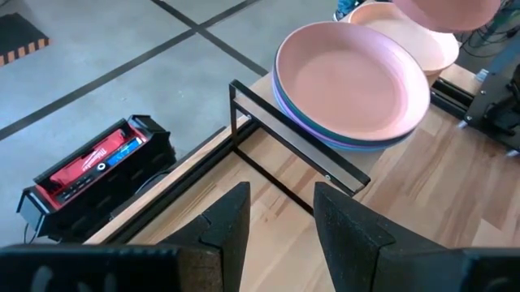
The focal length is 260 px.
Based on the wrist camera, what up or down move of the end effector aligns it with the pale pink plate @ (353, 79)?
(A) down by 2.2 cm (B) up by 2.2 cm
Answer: (B)
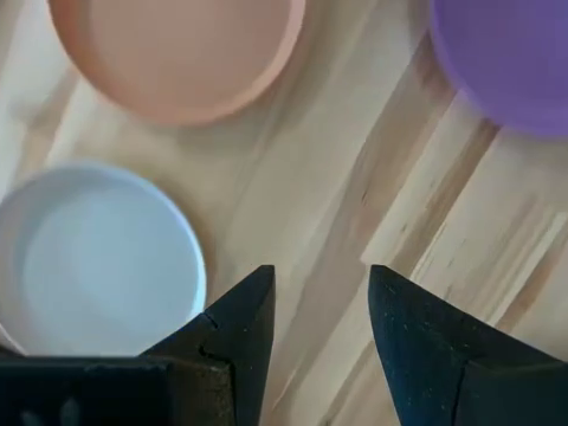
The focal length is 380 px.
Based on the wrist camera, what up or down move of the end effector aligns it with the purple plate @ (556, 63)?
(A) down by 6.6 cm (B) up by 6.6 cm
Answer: (B)
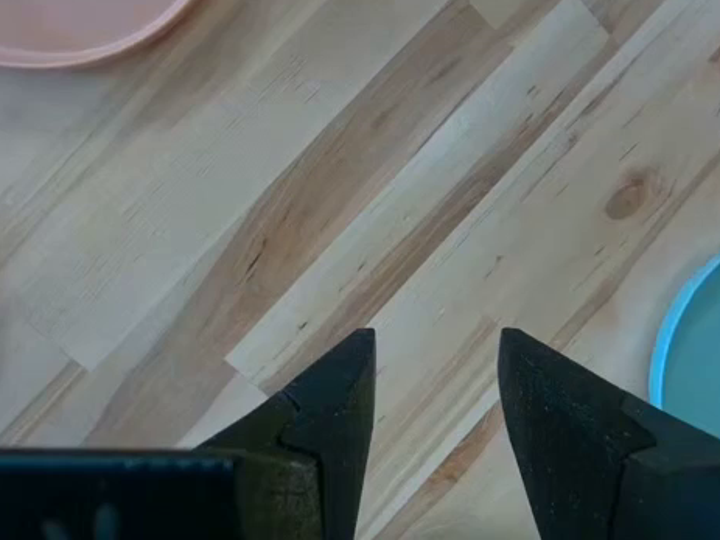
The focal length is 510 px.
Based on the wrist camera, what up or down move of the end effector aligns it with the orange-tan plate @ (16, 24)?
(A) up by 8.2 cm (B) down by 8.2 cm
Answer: (A)
